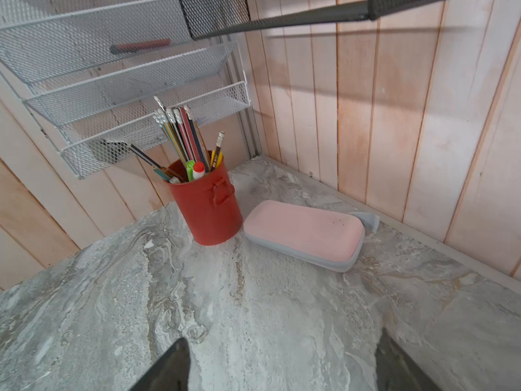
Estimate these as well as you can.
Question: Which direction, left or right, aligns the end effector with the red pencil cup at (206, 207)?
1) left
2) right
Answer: 1) left

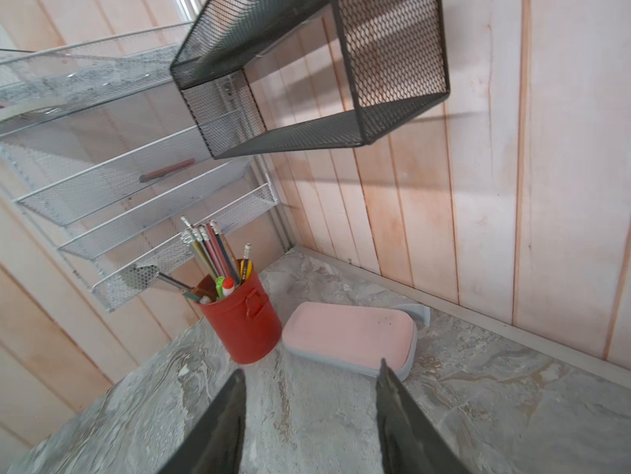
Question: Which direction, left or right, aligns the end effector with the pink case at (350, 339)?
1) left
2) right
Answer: 2) right

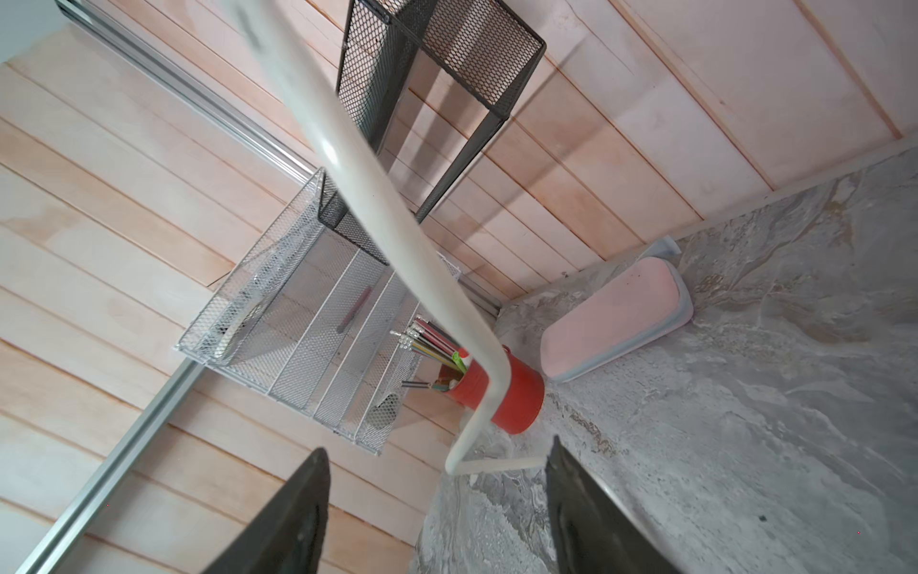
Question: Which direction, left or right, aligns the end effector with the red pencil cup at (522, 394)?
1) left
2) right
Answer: 2) right

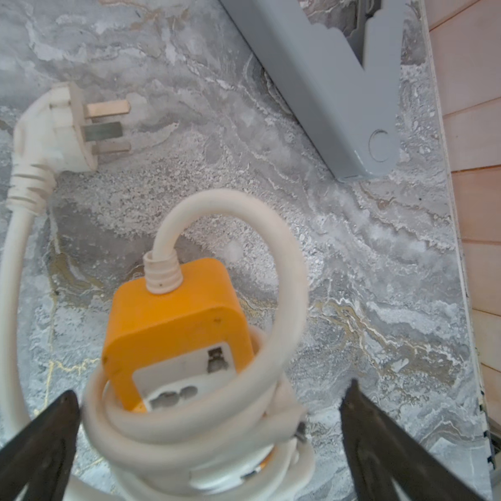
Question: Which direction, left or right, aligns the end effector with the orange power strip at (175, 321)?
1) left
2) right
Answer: 1) left

